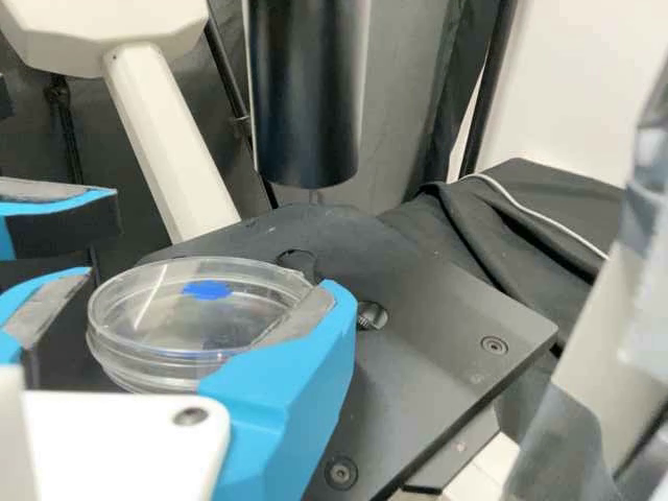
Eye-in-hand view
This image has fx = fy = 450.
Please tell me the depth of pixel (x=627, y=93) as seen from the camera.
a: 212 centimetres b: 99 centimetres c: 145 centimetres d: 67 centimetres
d: 67 centimetres
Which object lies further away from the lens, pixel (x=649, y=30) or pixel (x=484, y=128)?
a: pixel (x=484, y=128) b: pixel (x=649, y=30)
a: pixel (x=484, y=128)
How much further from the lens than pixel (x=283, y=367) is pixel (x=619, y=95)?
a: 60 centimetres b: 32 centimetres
a: 60 centimetres
